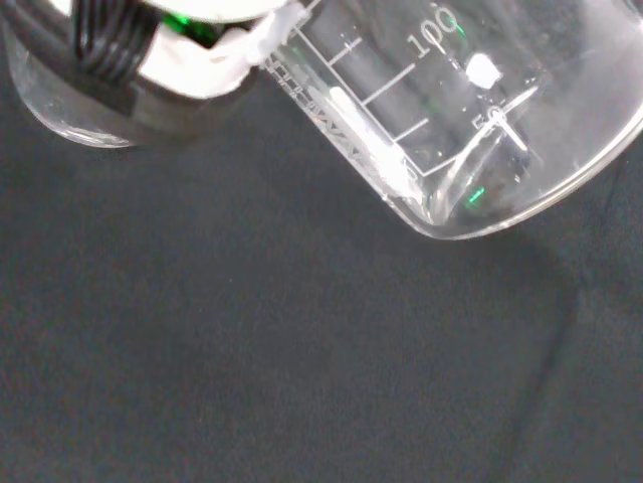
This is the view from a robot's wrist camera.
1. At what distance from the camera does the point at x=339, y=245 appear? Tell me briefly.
I'd say 26.8 cm.
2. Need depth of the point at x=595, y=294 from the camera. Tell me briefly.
The camera is 32.2 cm from the point at x=595, y=294.
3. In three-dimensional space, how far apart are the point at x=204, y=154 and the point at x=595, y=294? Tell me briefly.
It's about 21.2 cm.
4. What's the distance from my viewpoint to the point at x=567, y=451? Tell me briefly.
The camera is 29.6 cm from the point at x=567, y=451.
